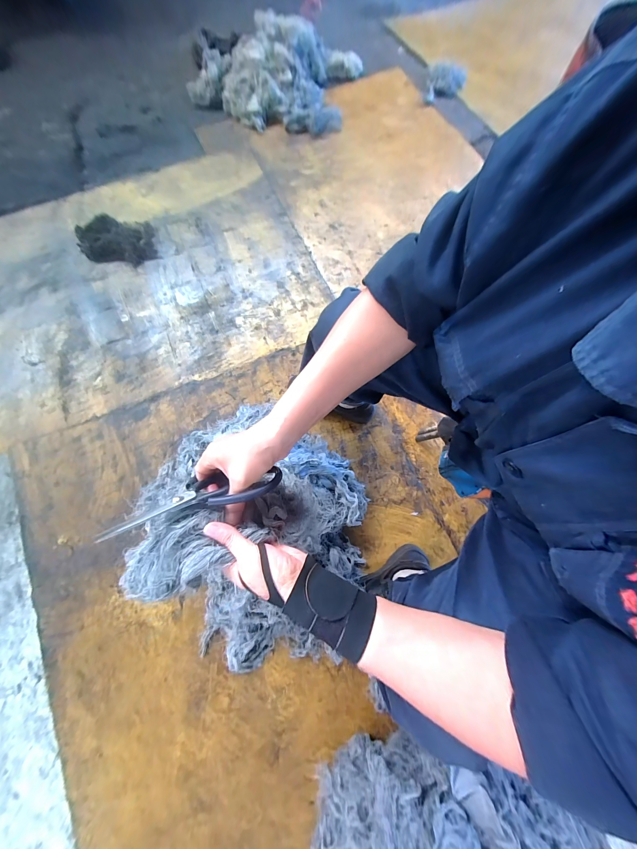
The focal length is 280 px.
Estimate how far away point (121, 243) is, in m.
0.974
